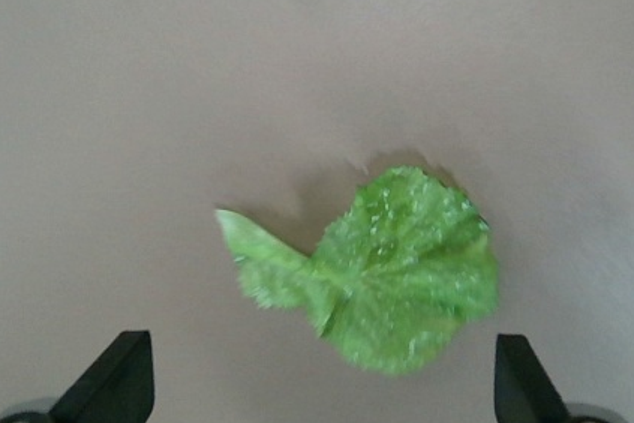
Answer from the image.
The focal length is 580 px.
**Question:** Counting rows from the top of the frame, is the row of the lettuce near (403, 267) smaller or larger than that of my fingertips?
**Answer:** The row number is smaller for the lettuce near (403, 267).

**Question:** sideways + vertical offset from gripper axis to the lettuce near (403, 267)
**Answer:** Shift 36 mm to the right and 24 mm down.

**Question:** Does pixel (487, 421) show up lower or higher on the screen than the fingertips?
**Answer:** Pixel (487, 421) is lower in the 2D image.

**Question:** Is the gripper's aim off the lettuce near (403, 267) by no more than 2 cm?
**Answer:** No

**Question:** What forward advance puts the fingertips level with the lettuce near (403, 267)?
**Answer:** It's 174 mm.

